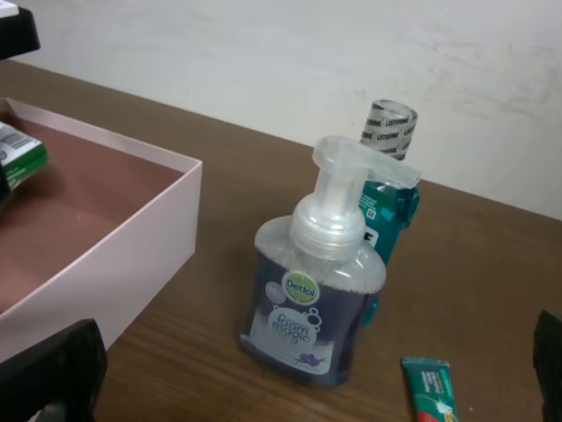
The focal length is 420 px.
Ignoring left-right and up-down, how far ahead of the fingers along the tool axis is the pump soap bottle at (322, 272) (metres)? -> ~0.124 m.
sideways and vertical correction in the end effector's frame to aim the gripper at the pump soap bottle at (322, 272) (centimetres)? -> 1.0 cm right; 7.0 cm down.
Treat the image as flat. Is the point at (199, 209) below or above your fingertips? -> Above.
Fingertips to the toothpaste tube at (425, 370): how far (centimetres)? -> ~24.3 cm.
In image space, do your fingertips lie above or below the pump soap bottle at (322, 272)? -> Below.
